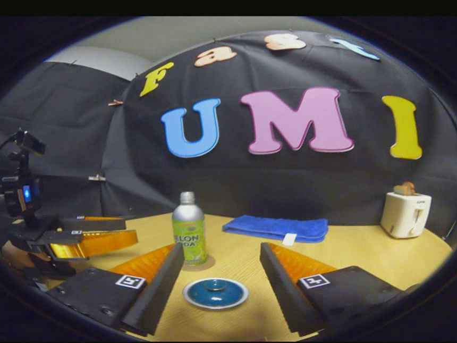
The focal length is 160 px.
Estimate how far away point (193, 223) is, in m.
0.29
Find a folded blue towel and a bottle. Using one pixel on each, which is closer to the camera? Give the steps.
Folded blue towel: pixel (276, 228), depth: about 50.8 cm
Bottle: pixel (189, 229), depth: about 29.3 cm
Compare the depths: 29.3 < 50.8
Closer to the camera: bottle
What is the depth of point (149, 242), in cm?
49.5
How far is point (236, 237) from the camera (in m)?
0.49
